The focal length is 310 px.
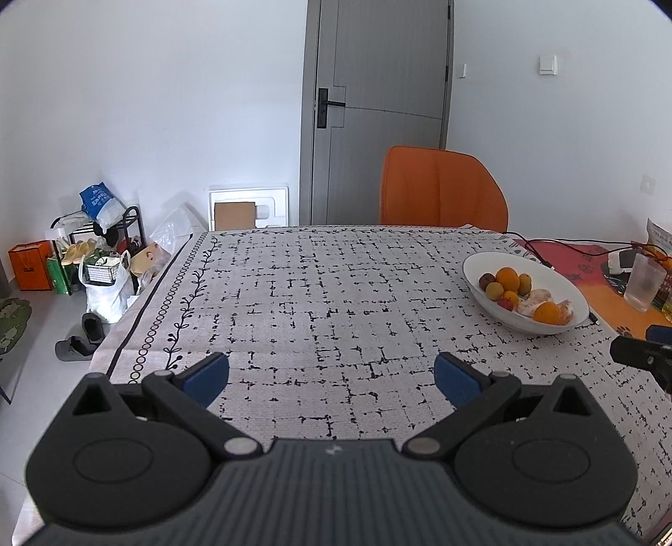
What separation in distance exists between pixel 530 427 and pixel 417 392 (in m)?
0.221

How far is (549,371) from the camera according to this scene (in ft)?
0.927

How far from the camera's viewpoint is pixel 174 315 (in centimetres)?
34.0

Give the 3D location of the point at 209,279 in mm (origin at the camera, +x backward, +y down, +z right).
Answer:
(-425, -2, -178)

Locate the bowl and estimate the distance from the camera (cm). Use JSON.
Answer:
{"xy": [524, 289], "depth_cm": 40.9}

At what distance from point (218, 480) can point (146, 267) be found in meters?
1.732

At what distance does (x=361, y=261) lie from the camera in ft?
1.606

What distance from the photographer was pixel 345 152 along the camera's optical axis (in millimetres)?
1678

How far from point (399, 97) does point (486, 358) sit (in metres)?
1.714

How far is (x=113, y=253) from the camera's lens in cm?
144.2

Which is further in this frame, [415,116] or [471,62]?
[415,116]

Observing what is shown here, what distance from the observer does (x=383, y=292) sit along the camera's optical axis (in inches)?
16.08

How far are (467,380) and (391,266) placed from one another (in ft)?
1.272

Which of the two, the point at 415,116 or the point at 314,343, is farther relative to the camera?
the point at 415,116

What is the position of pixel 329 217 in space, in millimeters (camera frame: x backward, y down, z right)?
(-1851, -381, -23)

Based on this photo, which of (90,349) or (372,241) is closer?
(372,241)

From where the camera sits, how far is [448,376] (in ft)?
0.381

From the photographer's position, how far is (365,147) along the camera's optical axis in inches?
66.17
